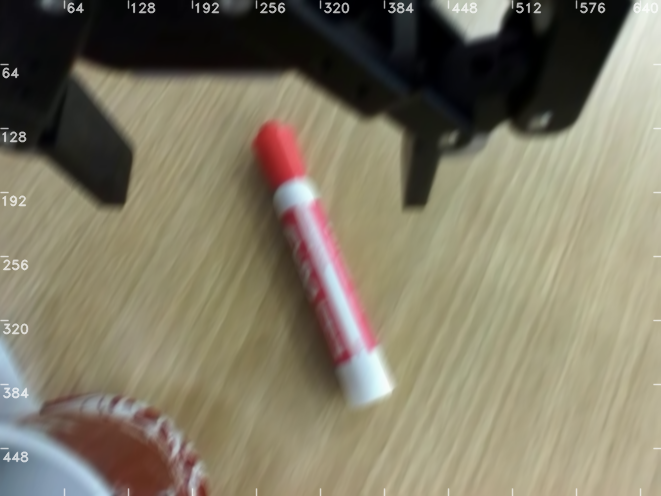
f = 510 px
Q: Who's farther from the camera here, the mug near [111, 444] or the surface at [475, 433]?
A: surface at [475, 433]
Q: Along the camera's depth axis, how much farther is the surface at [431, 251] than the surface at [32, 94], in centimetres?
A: 13.0
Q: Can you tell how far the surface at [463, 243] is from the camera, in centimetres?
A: 22.9
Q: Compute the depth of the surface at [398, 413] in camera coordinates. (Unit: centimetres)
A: 20.9
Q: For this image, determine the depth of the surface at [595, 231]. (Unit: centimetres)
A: 23.9
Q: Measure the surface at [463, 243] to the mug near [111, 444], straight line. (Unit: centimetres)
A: 15.9
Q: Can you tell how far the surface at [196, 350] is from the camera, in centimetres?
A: 20.5
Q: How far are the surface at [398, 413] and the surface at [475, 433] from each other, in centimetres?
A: 3.4
